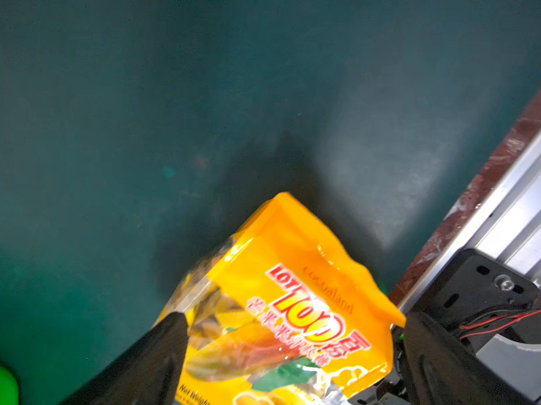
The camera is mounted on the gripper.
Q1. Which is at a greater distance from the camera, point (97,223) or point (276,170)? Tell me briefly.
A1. I'd go with point (97,223).

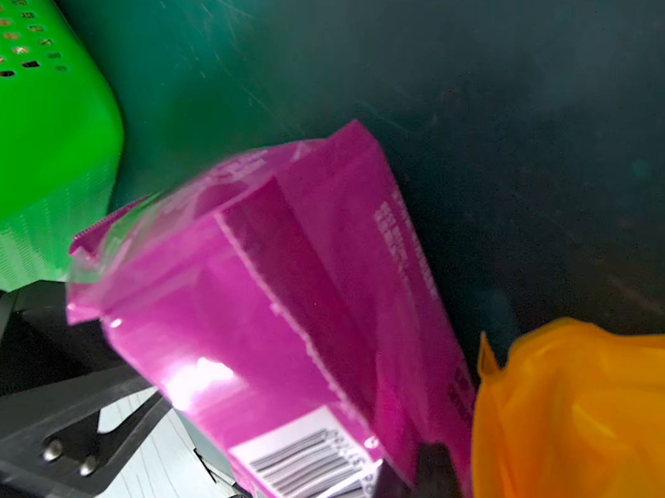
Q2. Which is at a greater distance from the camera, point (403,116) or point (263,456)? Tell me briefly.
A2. I'd go with point (403,116).

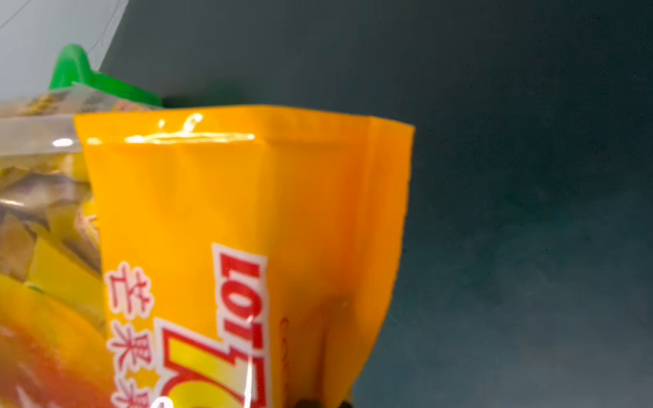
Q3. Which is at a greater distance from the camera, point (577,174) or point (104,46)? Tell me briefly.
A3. I'd go with point (104,46).

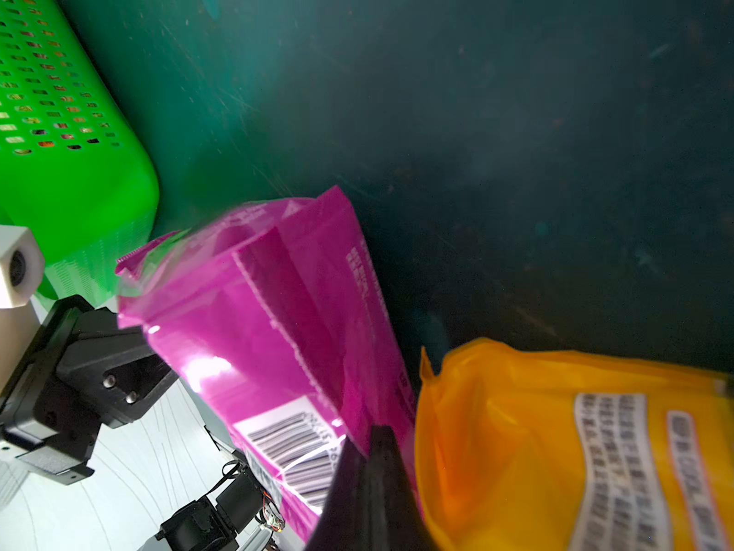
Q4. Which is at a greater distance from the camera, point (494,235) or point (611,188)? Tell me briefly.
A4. I'd go with point (494,235).

